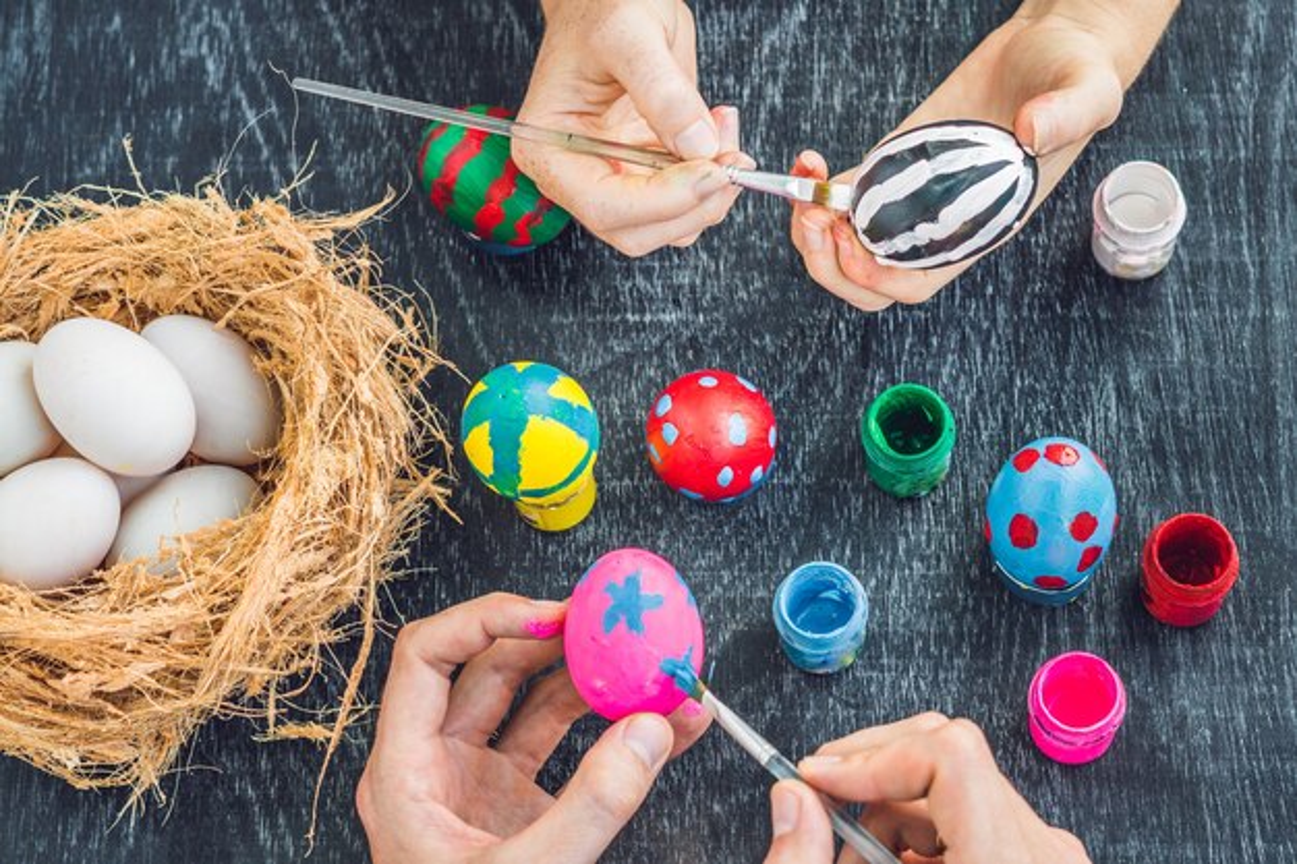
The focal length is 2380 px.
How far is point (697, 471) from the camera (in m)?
0.787
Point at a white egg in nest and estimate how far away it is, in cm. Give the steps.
Pixel: (114, 396)
Endpoints: (46, 334), (181, 458)
Size in the image = √((181 − 46)² + (458 − 334)²) = 183 px
Physical size ≈ 5.9 cm
Distance = focal length × physical size ÷ size in the image = 2380 × 5.9 ÷ 183 = 76.7 cm
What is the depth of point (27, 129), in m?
0.884
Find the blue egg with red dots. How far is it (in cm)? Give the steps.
Pixel: (1051, 521)
Endpoints: (1039, 601), (1061, 438)
Size in the image = √((1061 − 1039)² + (601 − 438)²) = 164 px
Physical size ≈ 5.3 cm
Distance = focal length × physical size ÷ size in the image = 2380 × 5.3 ÷ 164 = 76.9 cm
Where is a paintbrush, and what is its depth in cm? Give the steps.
Pixel: (587, 146)
Endpoints: (293, 83), (848, 199)
Size in the image = √((848 − 293)² + (199 − 83)²) = 567 px
Physical size ≈ 18.3 cm
Distance = focal length × physical size ÷ size in the image = 2380 × 18.3 ÷ 567 = 76.8 cm
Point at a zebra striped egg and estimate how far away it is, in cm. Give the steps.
Pixel: (941, 193)
Endpoints: (854, 224), (1034, 160)
Size in the image = √((1034 − 854)² + (224 − 160)²) = 191 px
Physical size ≈ 5.9 cm
Distance = focal length × physical size ÷ size in the image = 2380 × 5.9 ÷ 191 = 73.5 cm
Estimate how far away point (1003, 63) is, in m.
0.827
